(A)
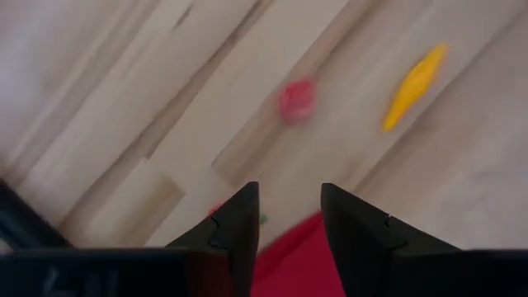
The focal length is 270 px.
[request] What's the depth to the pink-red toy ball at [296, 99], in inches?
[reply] Around 7.4 inches.
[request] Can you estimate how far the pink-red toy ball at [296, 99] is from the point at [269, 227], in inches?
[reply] Around 3.9 inches.
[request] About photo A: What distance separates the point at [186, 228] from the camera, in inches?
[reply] Around 8.4 inches.
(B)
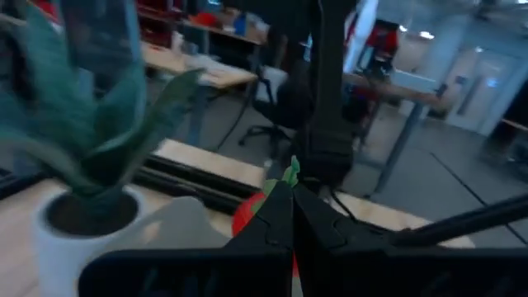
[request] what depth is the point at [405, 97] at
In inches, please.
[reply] Around 75.9 inches.
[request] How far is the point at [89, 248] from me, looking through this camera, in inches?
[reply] Around 9.6 inches.
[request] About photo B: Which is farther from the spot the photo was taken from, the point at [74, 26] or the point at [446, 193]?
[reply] The point at [446, 193].
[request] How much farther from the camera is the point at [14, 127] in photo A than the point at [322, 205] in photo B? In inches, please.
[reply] 5.5 inches.
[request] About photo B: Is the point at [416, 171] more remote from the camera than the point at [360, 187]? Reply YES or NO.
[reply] YES.
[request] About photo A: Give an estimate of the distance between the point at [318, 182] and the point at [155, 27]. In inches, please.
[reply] Around 6.9 inches.
